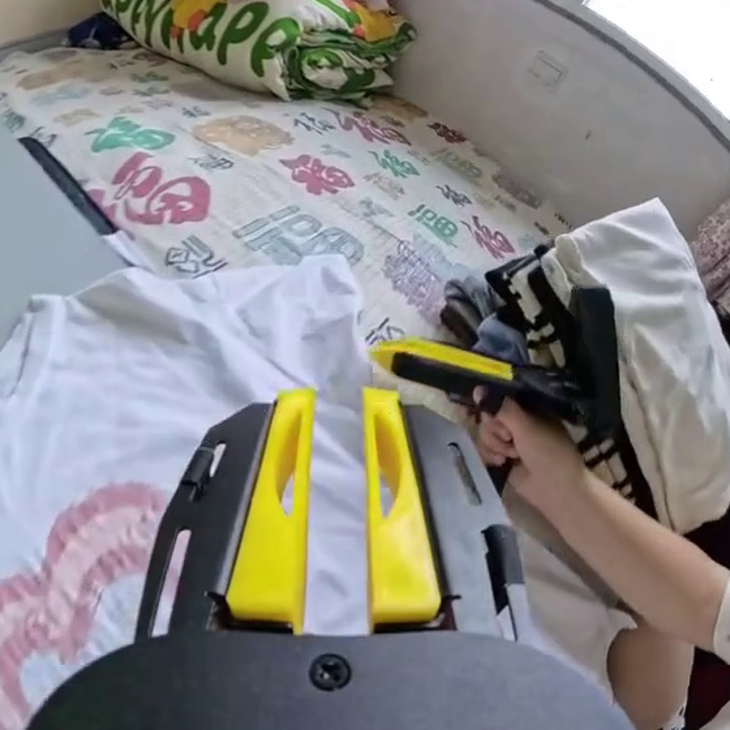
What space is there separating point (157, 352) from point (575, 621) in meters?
0.70

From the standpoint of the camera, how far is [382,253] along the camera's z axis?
0.69m

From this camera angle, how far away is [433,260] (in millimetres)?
735

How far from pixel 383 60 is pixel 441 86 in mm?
261

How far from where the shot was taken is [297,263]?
57.9cm

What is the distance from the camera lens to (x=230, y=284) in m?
0.49

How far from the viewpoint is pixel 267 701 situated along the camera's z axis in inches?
1.50

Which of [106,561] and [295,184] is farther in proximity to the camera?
[295,184]

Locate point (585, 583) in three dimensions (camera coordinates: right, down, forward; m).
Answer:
(0.368, 0.347, 0.472)

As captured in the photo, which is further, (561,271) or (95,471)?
(561,271)

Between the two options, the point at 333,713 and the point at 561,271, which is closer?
the point at 333,713

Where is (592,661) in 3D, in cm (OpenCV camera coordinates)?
(36.5, 44.9, 38.7)

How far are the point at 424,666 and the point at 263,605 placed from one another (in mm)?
31

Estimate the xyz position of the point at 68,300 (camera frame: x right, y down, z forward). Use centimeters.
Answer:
(-38.7, -9.1, 38.2)

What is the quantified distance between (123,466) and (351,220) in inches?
23.67

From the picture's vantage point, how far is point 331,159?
2.806ft

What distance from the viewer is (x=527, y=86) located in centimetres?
108.7

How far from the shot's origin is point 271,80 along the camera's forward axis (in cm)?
93.7

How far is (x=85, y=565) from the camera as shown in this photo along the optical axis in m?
0.25

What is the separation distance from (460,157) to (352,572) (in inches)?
53.17

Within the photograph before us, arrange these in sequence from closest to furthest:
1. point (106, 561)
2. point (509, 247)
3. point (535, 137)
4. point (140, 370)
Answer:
point (106, 561)
point (140, 370)
point (509, 247)
point (535, 137)

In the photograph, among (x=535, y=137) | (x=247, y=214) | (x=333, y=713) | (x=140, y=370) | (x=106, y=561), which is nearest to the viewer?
(x=333, y=713)

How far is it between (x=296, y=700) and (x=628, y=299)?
560 millimetres
